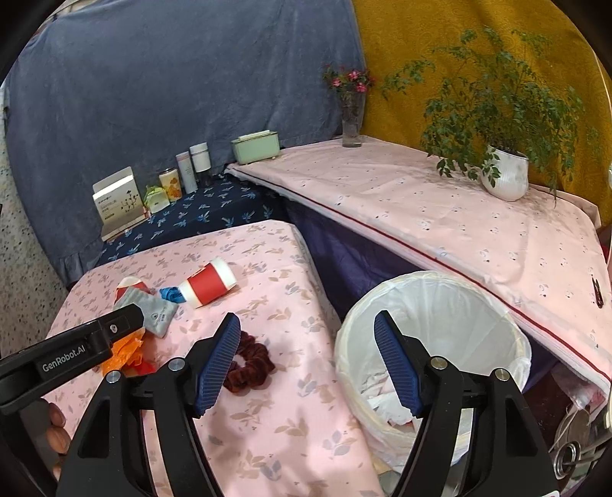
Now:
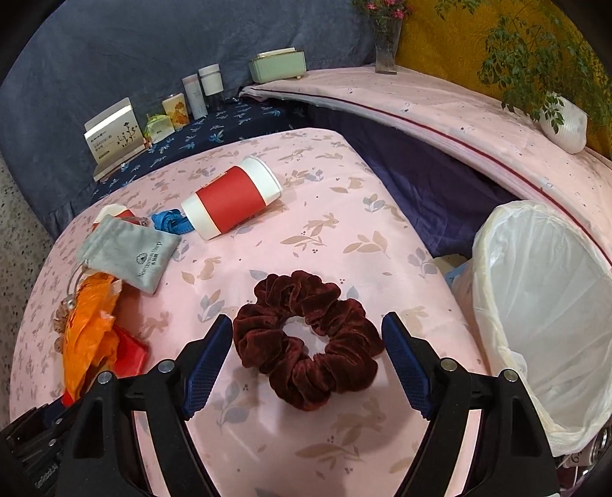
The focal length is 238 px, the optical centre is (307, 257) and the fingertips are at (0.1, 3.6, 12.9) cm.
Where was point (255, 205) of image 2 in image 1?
[221, 290]
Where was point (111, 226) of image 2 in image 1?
[134, 294]
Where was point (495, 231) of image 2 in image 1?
[372, 301]
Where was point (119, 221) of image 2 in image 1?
[138, 291]
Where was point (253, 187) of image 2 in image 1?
[220, 280]
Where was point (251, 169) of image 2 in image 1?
[219, 268]
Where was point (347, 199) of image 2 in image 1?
[276, 286]
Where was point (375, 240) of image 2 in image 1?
[285, 312]
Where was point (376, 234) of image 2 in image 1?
[287, 309]
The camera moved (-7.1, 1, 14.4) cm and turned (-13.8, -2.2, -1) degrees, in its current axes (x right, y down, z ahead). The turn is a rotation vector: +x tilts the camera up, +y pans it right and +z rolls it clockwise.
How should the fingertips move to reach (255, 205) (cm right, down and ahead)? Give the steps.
Same point in image 1: (221, 290)
Lens distortion: too large to triangulate
Estimated depth ≈ 20.3 cm
Right of the camera ≈ -4.6 cm
Down from the camera ≈ -4.5 cm
From the fingertips = (right, down, depth) − fingertips = (-4.6, -4.5, 20.3) − (0.1, 3.6, 12.9) = (-4.7, -8.1, 7.4) cm
If I closed now, would that point be between the fingertips? no
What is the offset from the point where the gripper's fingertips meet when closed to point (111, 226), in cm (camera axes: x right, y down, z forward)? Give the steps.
Same point in image 1: (134, 294)
Lens distortion: too large to triangulate
Estimated depth ≈ 17.8 cm
Right of the camera ≈ -19.9 cm
Down from the camera ≈ -3.1 cm
From the fingertips = (right, down, depth) − fingertips = (-19.9, -3.1, 17.8) − (0.1, 3.6, 12.9) = (-20.0, -6.7, 4.9) cm
If I closed now, would that point be between the fingertips? no
